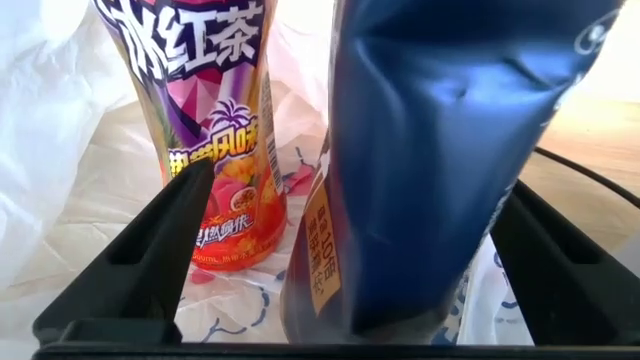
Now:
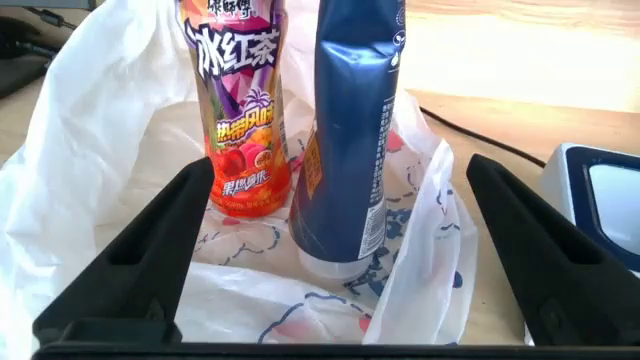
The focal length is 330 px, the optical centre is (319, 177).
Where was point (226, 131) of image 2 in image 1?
[183, 164]
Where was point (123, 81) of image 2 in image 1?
[49, 74]
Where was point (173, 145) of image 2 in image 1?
[133, 157]
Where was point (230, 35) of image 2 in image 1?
[171, 13]
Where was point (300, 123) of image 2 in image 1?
[299, 126]
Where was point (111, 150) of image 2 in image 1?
[25, 179]
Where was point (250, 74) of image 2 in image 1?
[215, 78]
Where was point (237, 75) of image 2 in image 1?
[192, 81]
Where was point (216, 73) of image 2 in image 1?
[159, 76]
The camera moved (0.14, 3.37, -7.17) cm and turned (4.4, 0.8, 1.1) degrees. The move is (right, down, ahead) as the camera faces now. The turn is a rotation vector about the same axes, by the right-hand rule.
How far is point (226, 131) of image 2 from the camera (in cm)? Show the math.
Match in image 1: (183, 164)
Lens distortion: small
Without the rotation = (183, 164) rotated by (-4.4, -0.8, -1.1) degrees = (178, 192)
Disparity in y = 192 - 131 = 61 px
Pixels from centre = 192 - 177 = 15 px
Depth = (focal length * move down - pixels from centre * move ahead) / disparity = (330 * 3.37 - 15 * (-7.17)) / 61 = (1112.1 - (-107.55)) / 61 = 1219.65 / 61 = 20.0 cm
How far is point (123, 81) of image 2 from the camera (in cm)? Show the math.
Match in image 1: (49, 74)
Lens distortion: small
Without the rotation = (49, 74) rotated by (-4.4, -0.8, -1.1) degrees = (45, 105)
Disparity in x = 45 - 123 = -78 px
Pixels from centre = 45 - 319 = -274 px
Depth = (focal length * move right - pixels from centre * move ahead) / disparity = (330 * 0.14 - (-274) * (-7.17)) / (-78) = (46.2 - 1964.58) / (-78) = -1918.38 / (-78) = 24.6 cm
